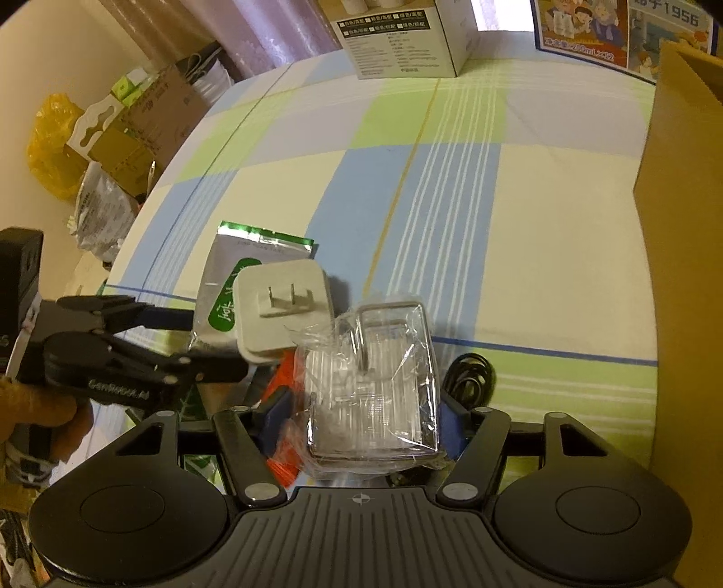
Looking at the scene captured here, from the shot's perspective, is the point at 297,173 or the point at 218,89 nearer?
the point at 297,173

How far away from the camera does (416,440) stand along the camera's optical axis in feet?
0.401

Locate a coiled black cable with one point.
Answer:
(469, 376)

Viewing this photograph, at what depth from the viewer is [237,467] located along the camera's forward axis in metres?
0.064

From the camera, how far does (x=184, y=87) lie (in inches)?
36.94

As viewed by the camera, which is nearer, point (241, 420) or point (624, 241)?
point (241, 420)

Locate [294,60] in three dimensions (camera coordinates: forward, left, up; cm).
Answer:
(113.0, 28.2, 108.0)

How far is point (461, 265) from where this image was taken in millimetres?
210

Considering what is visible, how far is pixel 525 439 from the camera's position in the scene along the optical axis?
7.9cm

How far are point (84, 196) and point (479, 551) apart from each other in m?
1.229

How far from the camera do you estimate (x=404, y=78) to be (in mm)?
325

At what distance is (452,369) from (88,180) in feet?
3.843

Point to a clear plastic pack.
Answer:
(374,389)

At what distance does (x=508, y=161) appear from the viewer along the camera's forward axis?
0.228 m

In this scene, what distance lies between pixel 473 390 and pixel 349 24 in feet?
1.261

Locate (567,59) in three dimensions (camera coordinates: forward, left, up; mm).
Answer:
(254, -242, 297)

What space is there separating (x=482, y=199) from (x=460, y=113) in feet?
0.377

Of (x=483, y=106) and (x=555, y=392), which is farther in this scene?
(x=483, y=106)

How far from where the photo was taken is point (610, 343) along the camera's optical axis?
155 millimetres
